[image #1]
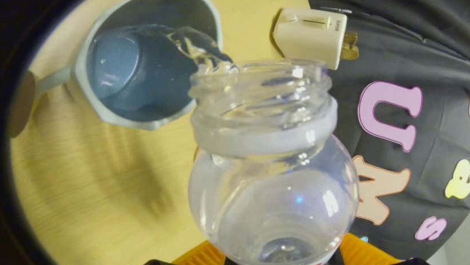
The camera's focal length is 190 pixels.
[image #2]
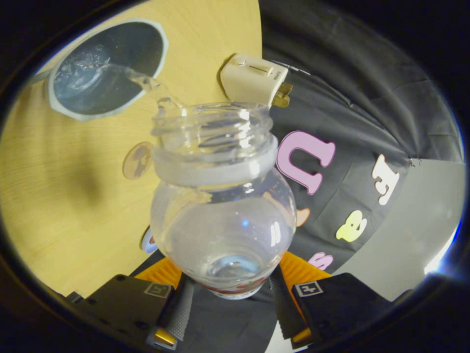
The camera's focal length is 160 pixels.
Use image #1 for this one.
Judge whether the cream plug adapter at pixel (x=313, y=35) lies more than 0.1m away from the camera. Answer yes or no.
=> yes
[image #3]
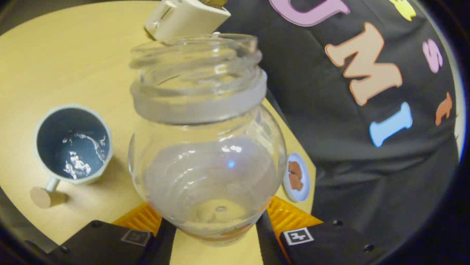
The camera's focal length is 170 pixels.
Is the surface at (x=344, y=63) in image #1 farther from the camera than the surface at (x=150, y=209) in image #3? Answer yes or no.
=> yes
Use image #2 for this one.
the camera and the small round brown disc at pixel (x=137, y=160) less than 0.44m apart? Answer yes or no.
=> yes
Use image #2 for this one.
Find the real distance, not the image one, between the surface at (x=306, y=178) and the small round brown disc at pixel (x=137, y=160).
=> about 0.768m
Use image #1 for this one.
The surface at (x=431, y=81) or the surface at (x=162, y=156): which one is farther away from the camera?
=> the surface at (x=431, y=81)
